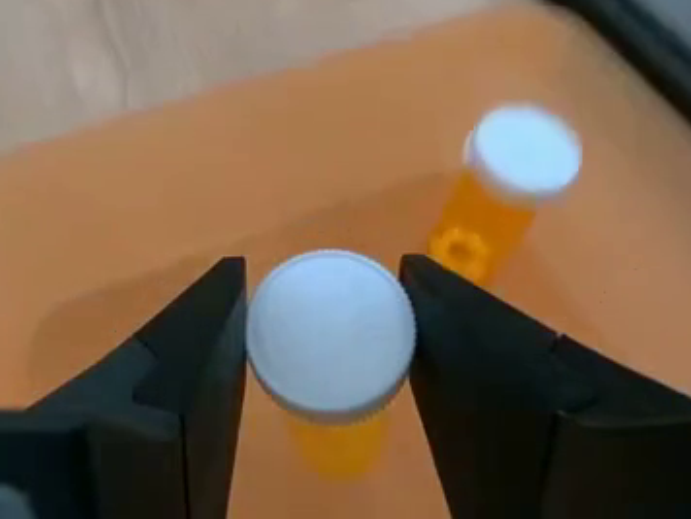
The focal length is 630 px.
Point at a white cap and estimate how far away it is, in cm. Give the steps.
Pixel: (511, 189)
Opposite edges: (466, 153), (579, 153)
Size in the image = 579 - 466 = 113 px
Physical size ≈ 2.6 cm
Distance from the camera = focal length * physical size / size in the image = 630 * 2.6 / 113 = 14.5 cm
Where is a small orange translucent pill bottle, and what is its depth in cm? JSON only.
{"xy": [329, 345], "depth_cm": 9.2}
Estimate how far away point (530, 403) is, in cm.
6.3
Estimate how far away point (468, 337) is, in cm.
7.7
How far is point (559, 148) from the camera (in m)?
0.15
